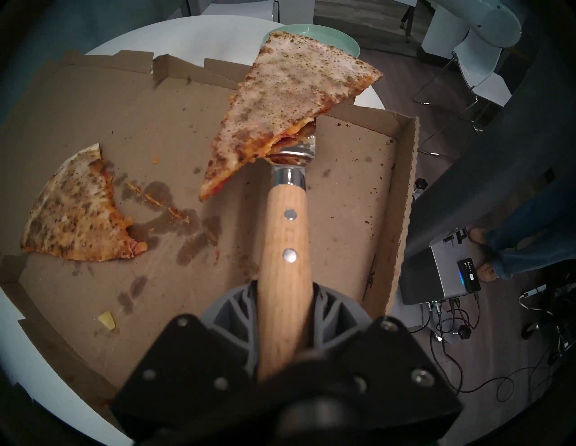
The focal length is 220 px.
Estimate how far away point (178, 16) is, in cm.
134.1
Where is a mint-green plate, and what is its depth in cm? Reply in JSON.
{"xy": [329, 36], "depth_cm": 40.3}
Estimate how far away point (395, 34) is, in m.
2.01
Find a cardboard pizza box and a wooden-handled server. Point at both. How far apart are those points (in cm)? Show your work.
Cardboard pizza box: pixel (165, 113), depth ~ 30.8 cm
Wooden-handled server: pixel (284, 282), depth ~ 10.3 cm
Gap across the image ~ 26.7 cm
Depth gap = 30.8 - 10.3 = 20.5 cm
Total distance = sqrt(gap across the image**2 + depth gap**2) = sqrt(26.7**2 + 20.5**2) = 33.7 cm
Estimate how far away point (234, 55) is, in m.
0.38
